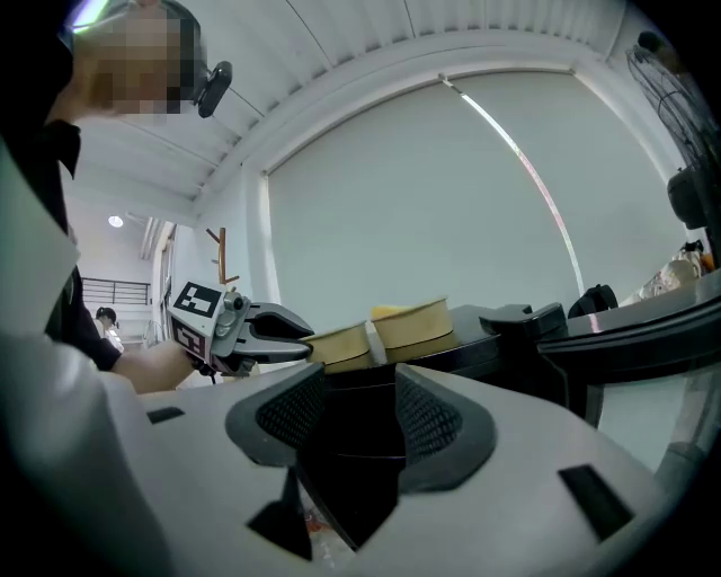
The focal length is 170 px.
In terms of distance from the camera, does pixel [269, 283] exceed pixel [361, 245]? yes
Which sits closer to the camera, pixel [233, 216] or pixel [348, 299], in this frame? Going with pixel [348, 299].
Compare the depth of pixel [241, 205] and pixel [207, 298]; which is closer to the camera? Going with pixel [207, 298].
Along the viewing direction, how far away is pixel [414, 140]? 828mm from the camera.
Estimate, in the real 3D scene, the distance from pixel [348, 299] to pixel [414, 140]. About 1038mm apart.
